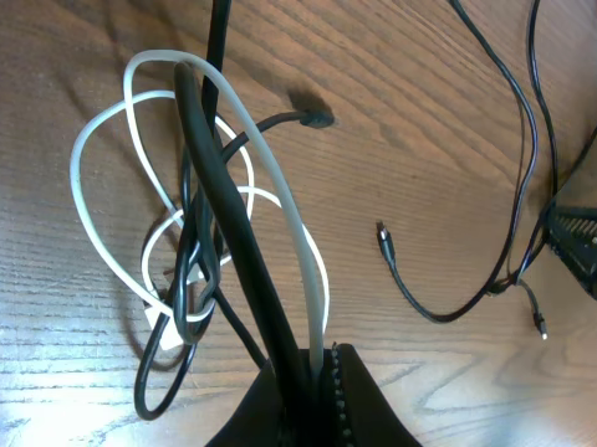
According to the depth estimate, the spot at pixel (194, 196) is 21 centimetres from the camera.
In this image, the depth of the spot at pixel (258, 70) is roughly 22 centimetres.
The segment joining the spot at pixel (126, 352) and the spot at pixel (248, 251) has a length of 18 centimetres.
